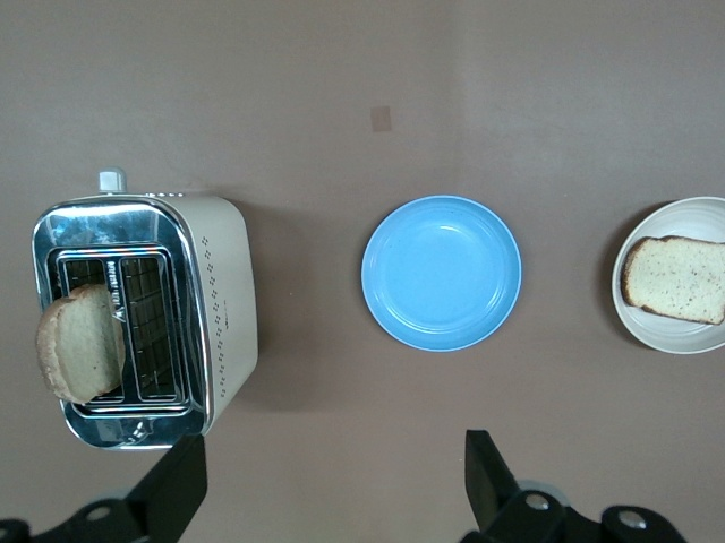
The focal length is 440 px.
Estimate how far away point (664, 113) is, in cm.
52.4
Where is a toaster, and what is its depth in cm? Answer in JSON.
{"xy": [170, 257], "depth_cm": 39.1}
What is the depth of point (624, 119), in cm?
52.7
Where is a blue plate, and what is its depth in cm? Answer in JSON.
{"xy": [442, 260], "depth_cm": 55.9}
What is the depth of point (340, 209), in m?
0.557
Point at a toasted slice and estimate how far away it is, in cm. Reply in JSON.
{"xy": [79, 342], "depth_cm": 38.7}
